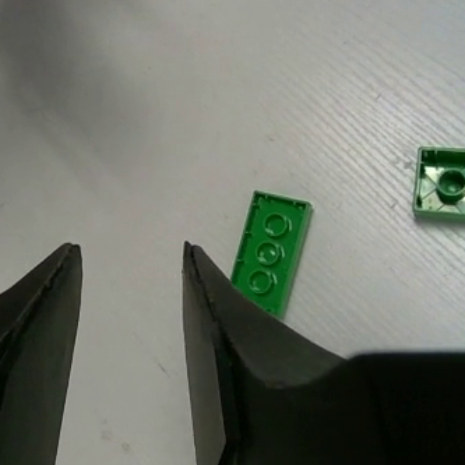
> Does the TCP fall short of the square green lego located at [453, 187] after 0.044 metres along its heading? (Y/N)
Y.
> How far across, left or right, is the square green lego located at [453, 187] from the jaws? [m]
0.152 to the right
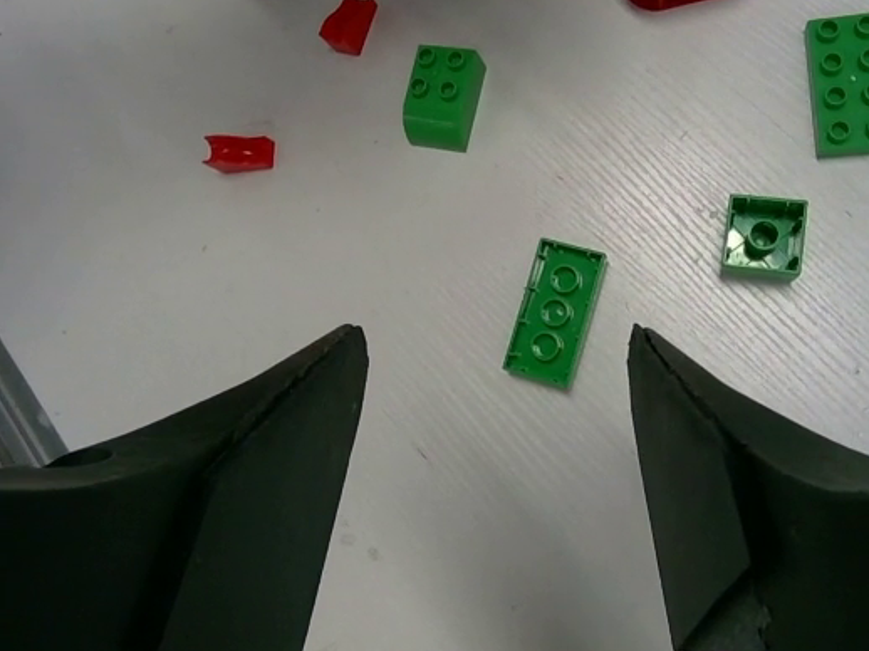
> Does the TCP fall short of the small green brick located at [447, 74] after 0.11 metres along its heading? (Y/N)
Y.
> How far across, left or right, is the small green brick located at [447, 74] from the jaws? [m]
0.033 to the left
